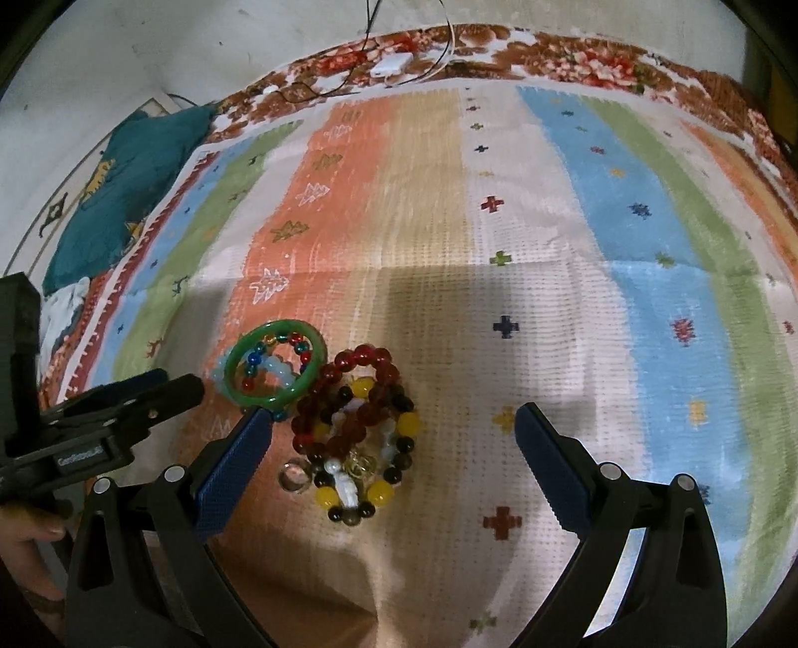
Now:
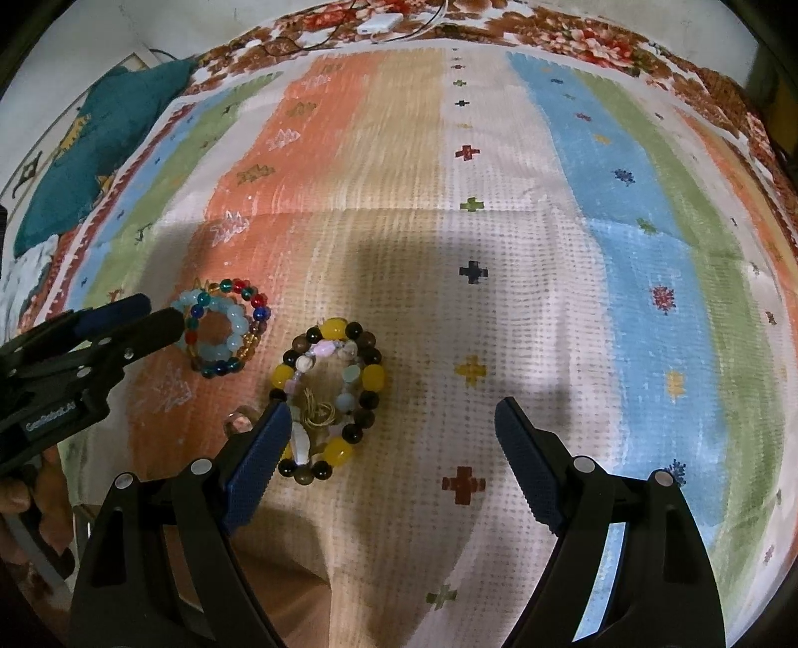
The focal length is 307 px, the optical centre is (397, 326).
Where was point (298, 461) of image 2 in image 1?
[345, 505]
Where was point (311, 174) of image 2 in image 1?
[345, 232]
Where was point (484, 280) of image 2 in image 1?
[516, 334]
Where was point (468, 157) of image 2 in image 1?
[493, 209]
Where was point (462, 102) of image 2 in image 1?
[481, 148]
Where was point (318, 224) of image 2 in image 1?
[357, 283]
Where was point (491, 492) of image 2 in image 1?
[527, 527]
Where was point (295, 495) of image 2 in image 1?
[347, 537]
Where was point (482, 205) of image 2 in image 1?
[509, 258]
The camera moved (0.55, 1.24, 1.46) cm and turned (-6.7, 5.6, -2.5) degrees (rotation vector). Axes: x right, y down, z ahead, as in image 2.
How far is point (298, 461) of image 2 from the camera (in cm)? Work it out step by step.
Same point in image 1: (345, 505)
Lens distortion: too large to triangulate
Estimated depth ≈ 13.4 cm
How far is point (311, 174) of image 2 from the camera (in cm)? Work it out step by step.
Same point in image 1: (345, 232)
Lens distortion: too large to triangulate
Estimated depth ≈ 22.8 cm
